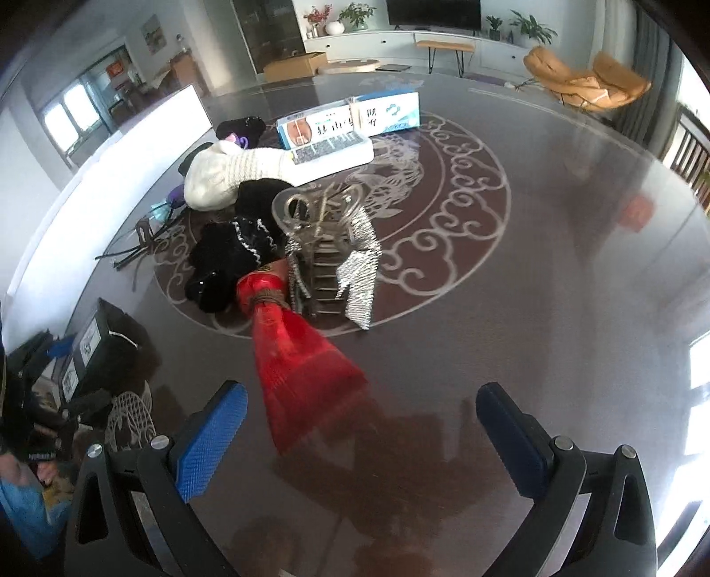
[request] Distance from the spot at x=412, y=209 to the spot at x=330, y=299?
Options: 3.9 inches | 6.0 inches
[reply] 3.9 inches
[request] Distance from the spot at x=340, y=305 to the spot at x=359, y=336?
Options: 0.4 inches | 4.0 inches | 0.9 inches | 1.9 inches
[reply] 0.9 inches
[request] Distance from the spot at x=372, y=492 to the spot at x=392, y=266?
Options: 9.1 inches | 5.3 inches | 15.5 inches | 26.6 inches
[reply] 5.3 inches
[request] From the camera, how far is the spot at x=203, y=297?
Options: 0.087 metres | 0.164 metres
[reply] 0.164 metres
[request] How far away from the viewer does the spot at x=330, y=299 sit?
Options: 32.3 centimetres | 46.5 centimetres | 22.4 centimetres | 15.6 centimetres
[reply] 15.6 centimetres
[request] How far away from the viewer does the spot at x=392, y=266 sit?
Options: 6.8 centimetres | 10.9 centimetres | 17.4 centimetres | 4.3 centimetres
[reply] 17.4 centimetres
